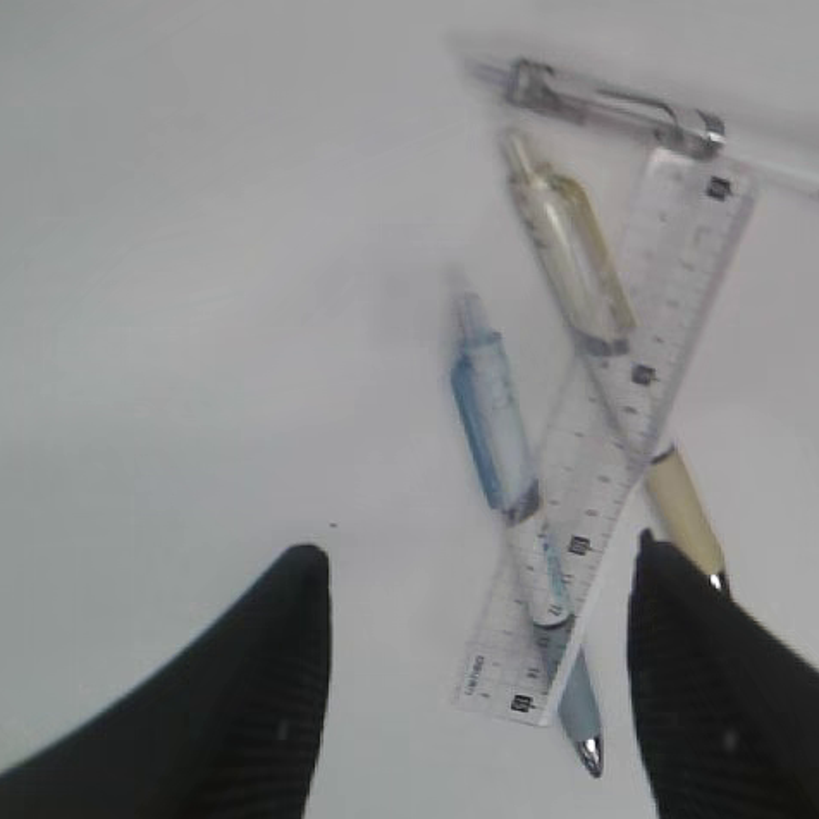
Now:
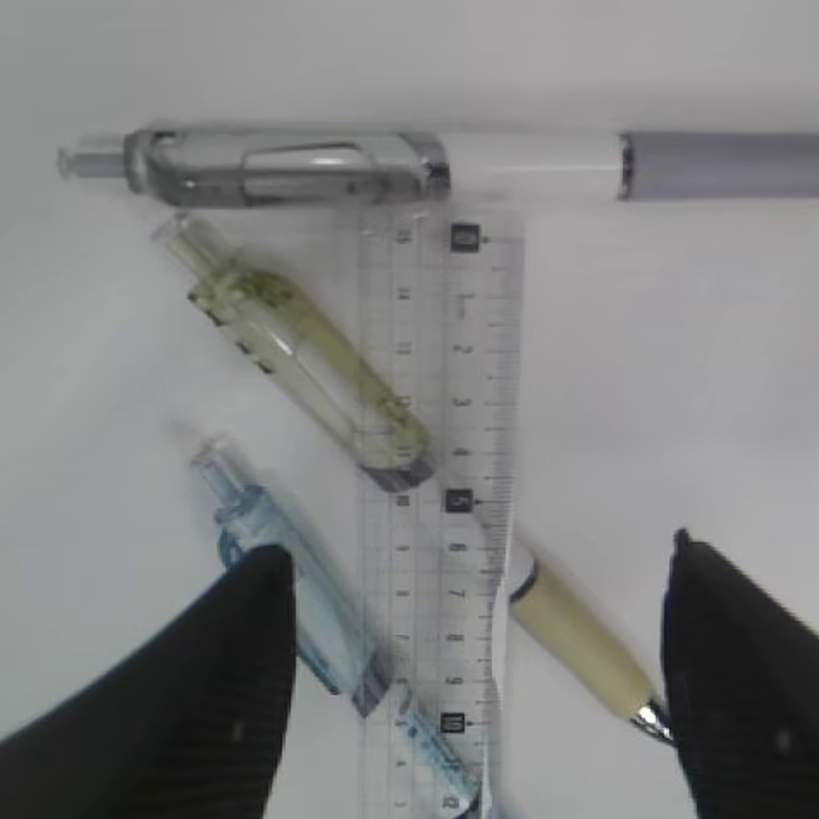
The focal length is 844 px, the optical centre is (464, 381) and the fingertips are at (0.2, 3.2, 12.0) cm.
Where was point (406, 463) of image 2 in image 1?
[614, 338]
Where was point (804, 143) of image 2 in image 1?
out of view
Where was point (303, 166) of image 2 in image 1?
[629, 111]
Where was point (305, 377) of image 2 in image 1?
[570, 257]
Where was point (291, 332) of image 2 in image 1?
[570, 223]
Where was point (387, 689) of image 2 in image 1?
[538, 509]
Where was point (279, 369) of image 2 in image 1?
[553, 247]
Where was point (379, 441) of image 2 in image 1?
[602, 316]
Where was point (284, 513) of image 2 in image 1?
[507, 355]
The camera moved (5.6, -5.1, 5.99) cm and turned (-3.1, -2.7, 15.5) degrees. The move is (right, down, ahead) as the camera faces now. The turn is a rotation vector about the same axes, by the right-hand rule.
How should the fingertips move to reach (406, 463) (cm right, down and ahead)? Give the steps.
Match in image 1: (614, 338)
Lens distortion: small
With the camera's turn undone = (614, 338) rotated by (3.1, 2.7, -15.5) degrees = (632, 247)
Parallax in x = 632 - 406 = 226 px
Pixels from centre = 632 - 464 = 168 px
Depth = (focal length * move right - pixels from centre * move ahead) / parallax = (844 * 5.6 - 168 * 5.99) / 226 = (4726.4 - 1006.32) / 226 = 3720.08 / 226 = 16.5 cm
Right of the camera = (x - centre x) * depth / focal length = (406 - 464) * 16.5 / 844 = -1.1 cm
Down from the camera = (y - centre y) * depth / focal length = (463 - 381) * 16.5 / 844 = 1.6 cm
From the fingertips = (right, down, depth) - fingertips = (-1.1, 1.6, 16.5) - (0.2, 3.2, 12.0) = (-1.3, -1.6, 4.5) cm
Would the fingertips close on that exact spot? no
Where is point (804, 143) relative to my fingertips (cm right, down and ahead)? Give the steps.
Match in image 1: out of view, so can't triangulate
Depth ≈ 15.0 cm
Right of the camera = (x - centre x) * depth / focal length = (804 - 464) * 15.0 / 844 = 6.0 cm
Down from the camera = (y - centre y) * depth / focal length = (143 - 381) * 15.0 / 844 = -4.2 cm
From the fingertips = (right, down, depth) - fingertips = (6.0, -4.2, 15.0) - (0.2, 3.2, 12.0) = (5.8, -7.4, 3.0) cm
Would the fingertips close on that exact spot? no
